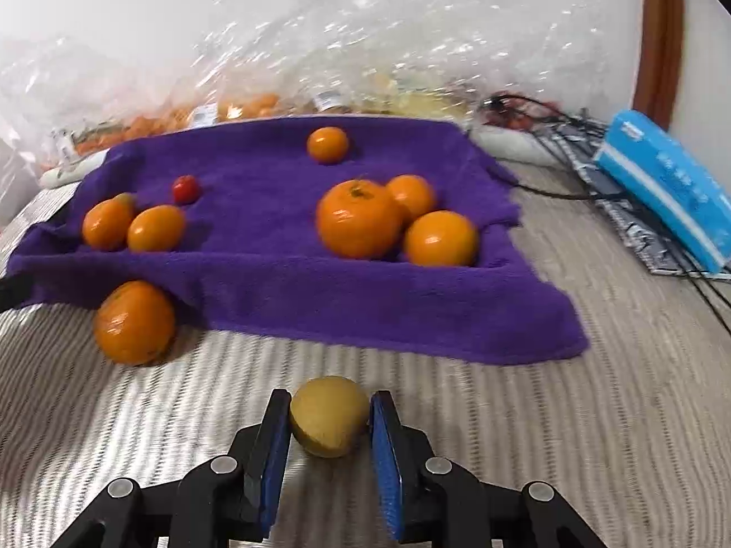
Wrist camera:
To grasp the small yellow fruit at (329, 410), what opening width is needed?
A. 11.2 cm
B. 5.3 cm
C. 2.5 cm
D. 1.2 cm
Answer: C.
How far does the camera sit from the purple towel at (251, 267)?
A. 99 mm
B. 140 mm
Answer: B.
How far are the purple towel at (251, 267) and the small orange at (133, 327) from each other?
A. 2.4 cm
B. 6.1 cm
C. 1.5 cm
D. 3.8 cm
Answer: B.
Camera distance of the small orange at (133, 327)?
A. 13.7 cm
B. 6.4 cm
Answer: A.
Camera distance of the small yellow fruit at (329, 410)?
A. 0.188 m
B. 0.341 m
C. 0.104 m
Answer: C.
